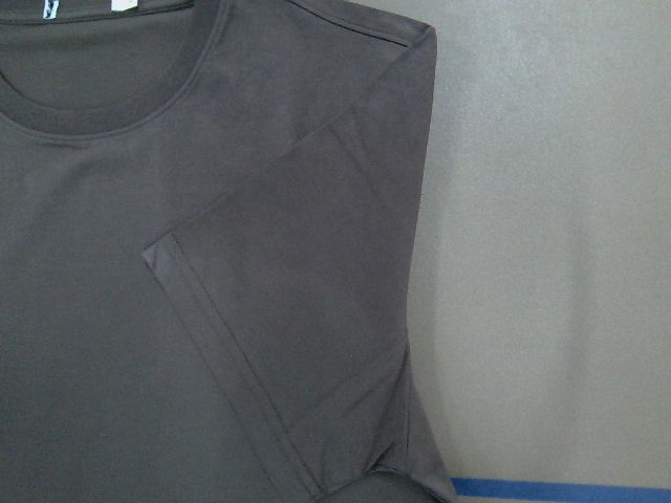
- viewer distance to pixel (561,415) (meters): 0.255
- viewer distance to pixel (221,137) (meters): 0.295
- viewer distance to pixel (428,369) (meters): 0.268
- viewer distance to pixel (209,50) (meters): 0.298
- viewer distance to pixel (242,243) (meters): 0.288
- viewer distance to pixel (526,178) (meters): 0.265
